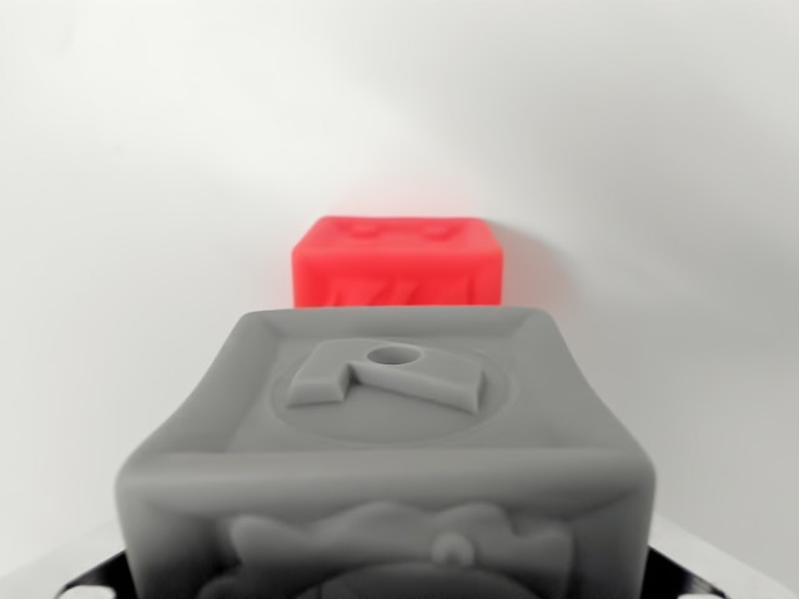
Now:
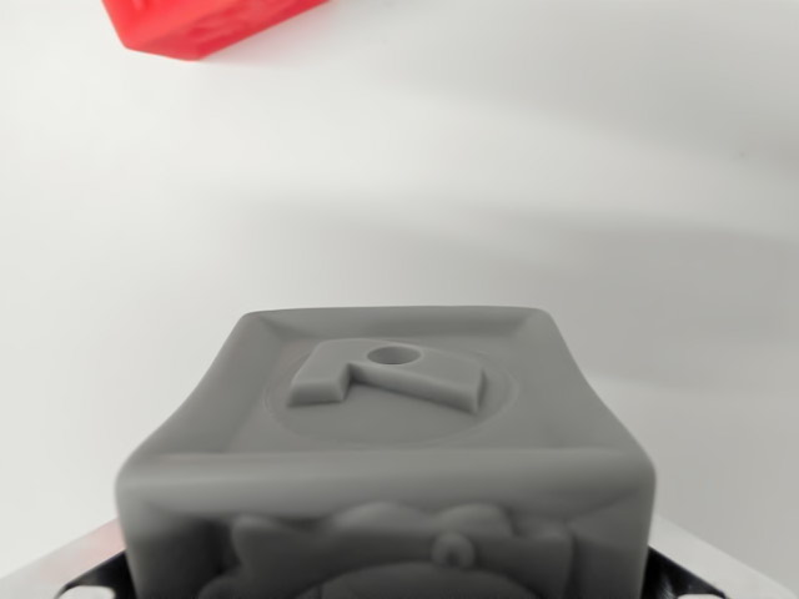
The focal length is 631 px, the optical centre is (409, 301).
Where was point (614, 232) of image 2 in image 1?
out of view
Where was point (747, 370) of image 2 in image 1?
out of view
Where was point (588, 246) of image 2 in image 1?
out of view
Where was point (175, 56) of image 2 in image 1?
hidden
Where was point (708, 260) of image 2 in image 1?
out of view
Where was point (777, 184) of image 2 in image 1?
out of view
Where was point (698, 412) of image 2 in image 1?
out of view
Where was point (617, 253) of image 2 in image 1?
out of view
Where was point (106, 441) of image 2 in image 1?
out of view
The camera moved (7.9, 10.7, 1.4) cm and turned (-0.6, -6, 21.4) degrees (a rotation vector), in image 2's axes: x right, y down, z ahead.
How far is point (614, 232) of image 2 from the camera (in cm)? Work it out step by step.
Same point in image 1: out of view, so can't triangulate
Depth ≈ 23.0 cm
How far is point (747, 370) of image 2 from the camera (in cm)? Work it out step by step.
Same point in image 1: out of view, so can't triangulate
Depth ≈ 24.6 cm
